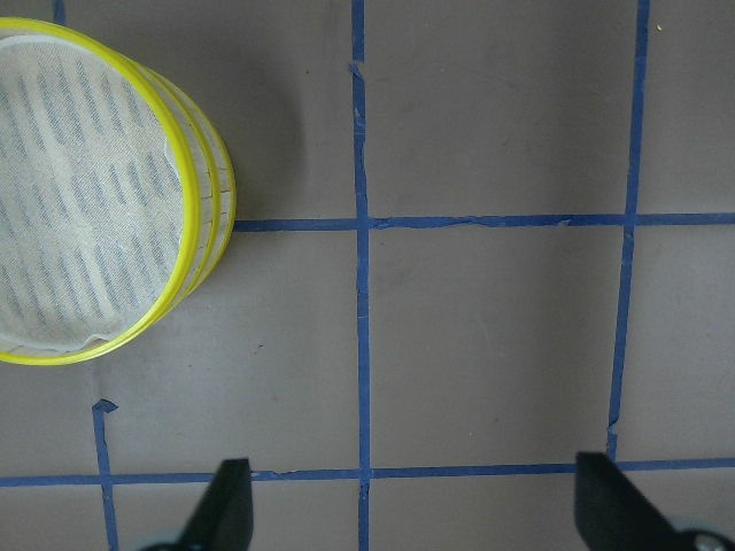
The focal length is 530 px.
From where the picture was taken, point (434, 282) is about 48.0cm away.
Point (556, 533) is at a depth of 52.9cm.
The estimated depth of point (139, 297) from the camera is 38.9cm.
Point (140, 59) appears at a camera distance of 43.9cm.
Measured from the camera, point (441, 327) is 48.8cm away.
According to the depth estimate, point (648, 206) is 47.1cm from the camera.
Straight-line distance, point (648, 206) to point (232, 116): 36.9cm.
